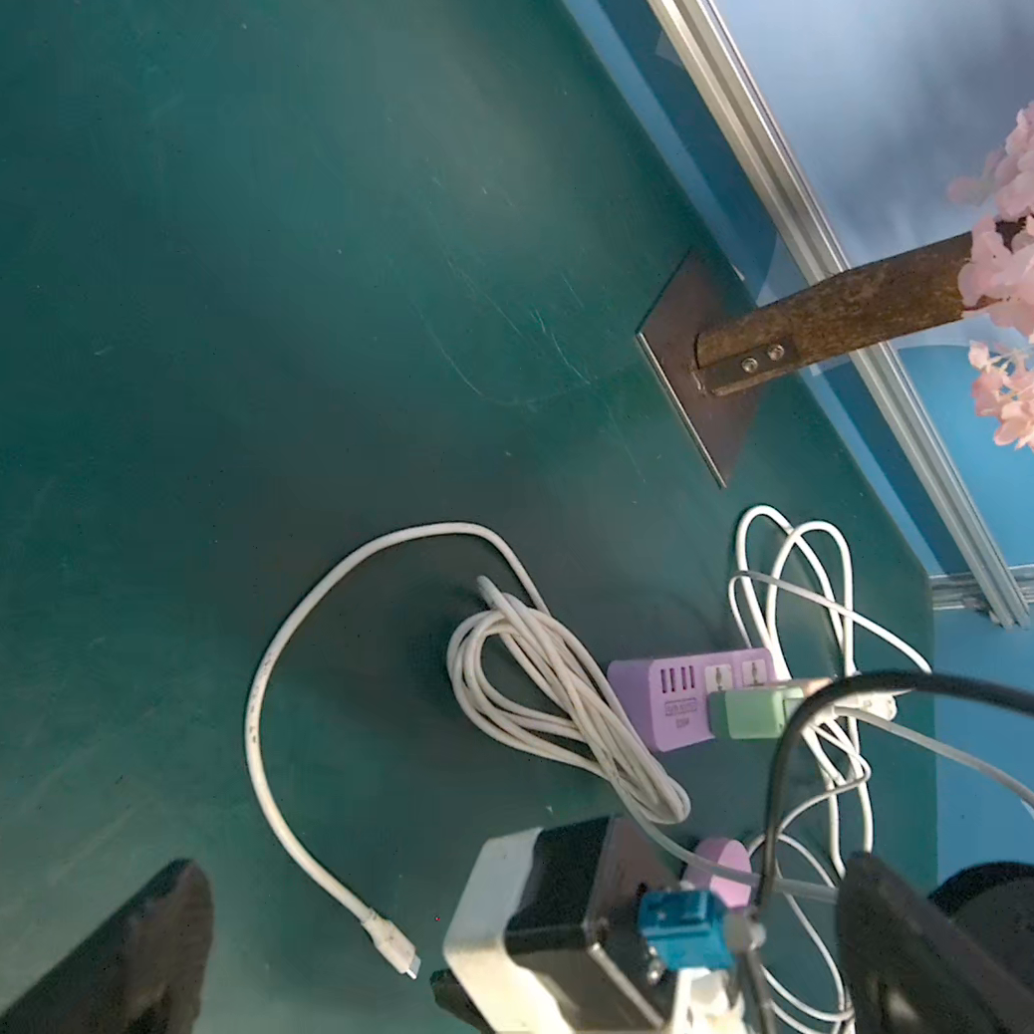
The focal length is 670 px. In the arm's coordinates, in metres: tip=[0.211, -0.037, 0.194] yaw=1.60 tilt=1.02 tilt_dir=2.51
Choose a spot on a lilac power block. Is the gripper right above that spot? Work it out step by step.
Lilac power block: at (665, 687)
Spot straight below the gripper: (132, 767)
Error right in the picture: about 0.264 m
Error up in the picture: about 0.022 m
Picture right, in the arm's axes = (cos(yaw), sin(yaw)) = (cos(1.60), sin(1.60)) = (-0.029, 1.000)
Picture up, in the arm's axes = (-sin(yaw), cos(yaw)) = (-1.000, -0.029)
Move = error right * picture right + error up * picture up = 0.264 * (-0.029, 1.000) + 0.022 * (-1.000, -0.029) = (-0.030, 0.263) m
Target = tip + move = (0.211, -0.037) + (-0.030, 0.263) = (0.181, 0.226) m
Distance to move = sqrt((-0.030)^2 + 0.263^2) = 0.265 m
Lined up (within 0.02 m)? 0.265 >= 0.02, so no
